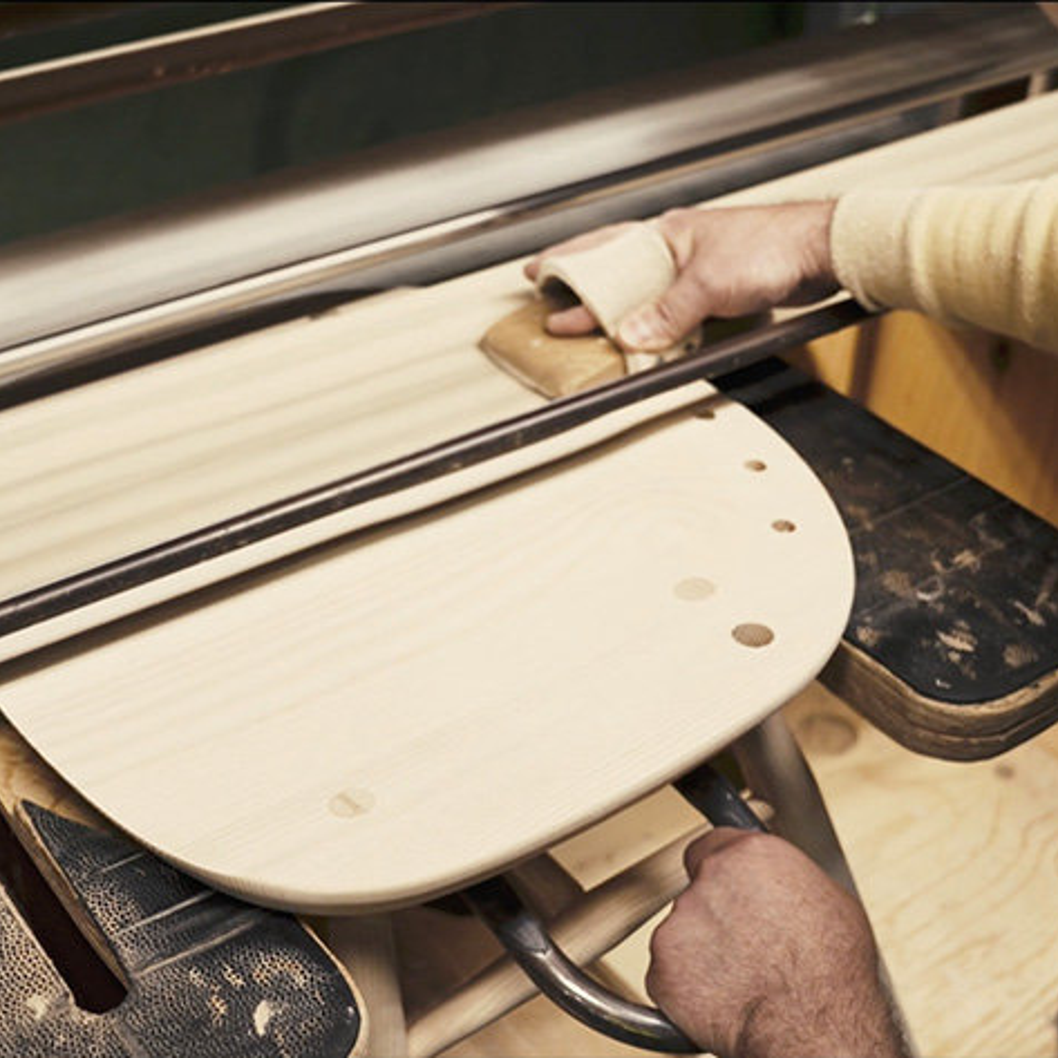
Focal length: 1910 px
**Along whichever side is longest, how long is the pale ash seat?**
38.3 centimetres.

